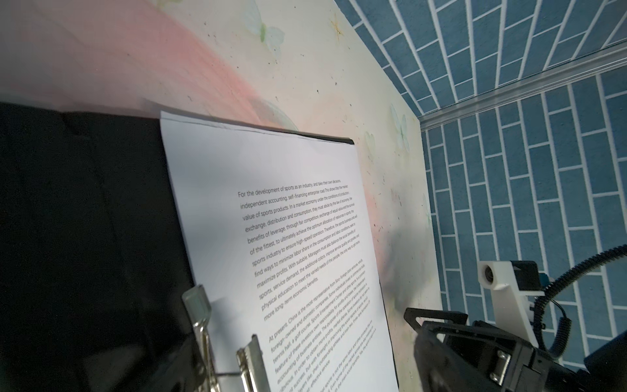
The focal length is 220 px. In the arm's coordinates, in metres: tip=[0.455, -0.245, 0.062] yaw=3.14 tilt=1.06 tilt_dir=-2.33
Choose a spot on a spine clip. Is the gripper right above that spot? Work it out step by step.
Spine clip: pixel (203, 325)
Where the gripper would land: (241, 323)
Gap right in the picture ≈ -0.023 m
Gap up in the picture ≈ 0.004 m
Picture right, in the arm's axes = (cos(yaw), sin(yaw)) = (cos(3.14), sin(3.14)) = (-1.000, 0.002)
Picture up, in the arm's axes = (-sin(yaw), cos(yaw)) = (-0.002, -1.000)
Move = gap right × picture right + gap up × picture up = -0.023 × (-1.000, 0.002) + 0.004 × (-0.002, -1.000) = (0.023, -0.004) m
Target = tip + move = (0.455, -0.245) + (0.023, -0.004) = (0.478, -0.249) m
Length of the move = √(0.023² + (-0.004)²) = 0.023 m
Lined up (within 0.02 m)? 0.023 ≥ 0.02, so no
